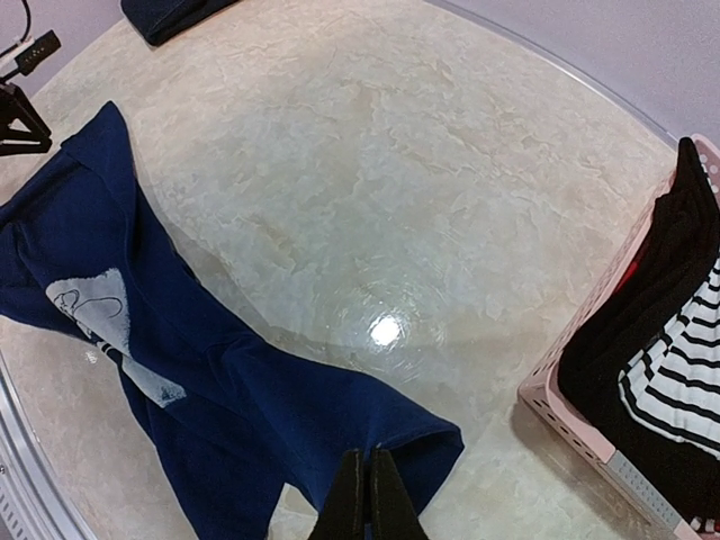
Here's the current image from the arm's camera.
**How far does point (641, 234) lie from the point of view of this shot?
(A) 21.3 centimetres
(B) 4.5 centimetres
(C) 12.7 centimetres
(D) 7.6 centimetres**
A

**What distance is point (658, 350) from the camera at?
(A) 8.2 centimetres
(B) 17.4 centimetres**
B

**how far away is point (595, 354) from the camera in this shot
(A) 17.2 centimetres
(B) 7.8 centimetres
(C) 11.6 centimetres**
A

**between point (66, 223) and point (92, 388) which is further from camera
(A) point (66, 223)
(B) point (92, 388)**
A

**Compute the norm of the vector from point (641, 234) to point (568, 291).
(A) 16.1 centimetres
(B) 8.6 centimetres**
B

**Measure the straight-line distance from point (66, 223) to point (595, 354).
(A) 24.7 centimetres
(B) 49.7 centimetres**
B

